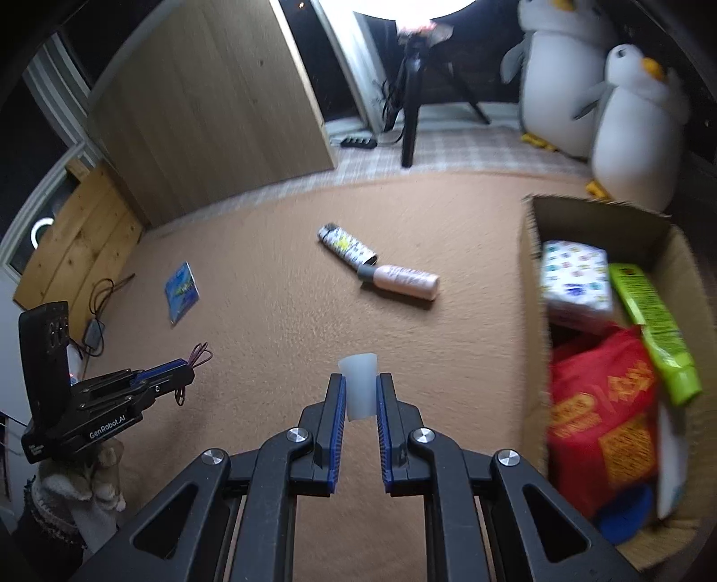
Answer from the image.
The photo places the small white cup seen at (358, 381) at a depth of 0.115 meters.
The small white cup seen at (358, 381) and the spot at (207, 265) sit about 0.354 meters from each other.
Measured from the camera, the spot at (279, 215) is 0.364 meters away.
